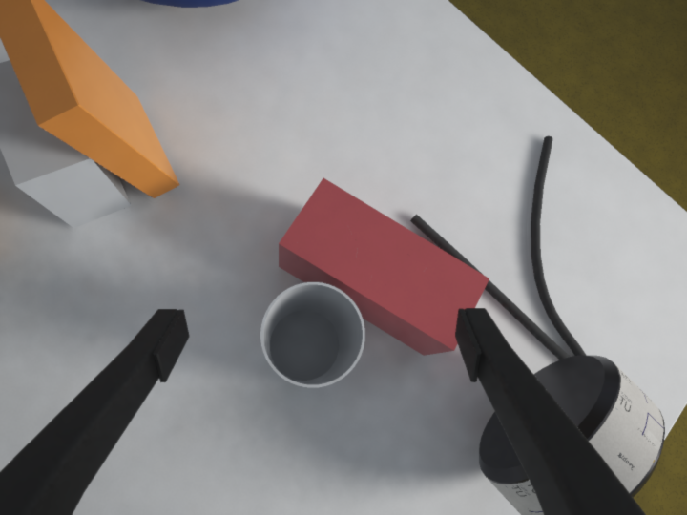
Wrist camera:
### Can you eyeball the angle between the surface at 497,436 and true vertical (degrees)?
0

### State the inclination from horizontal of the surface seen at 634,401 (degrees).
30

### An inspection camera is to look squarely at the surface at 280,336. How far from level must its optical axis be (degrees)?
90

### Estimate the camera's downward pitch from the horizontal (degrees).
73

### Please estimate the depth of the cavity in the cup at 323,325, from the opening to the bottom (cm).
6.7

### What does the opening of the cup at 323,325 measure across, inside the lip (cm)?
4.3

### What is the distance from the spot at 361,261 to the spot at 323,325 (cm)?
5.5

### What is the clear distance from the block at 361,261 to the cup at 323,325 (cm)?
0.9

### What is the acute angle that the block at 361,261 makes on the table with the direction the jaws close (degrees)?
31

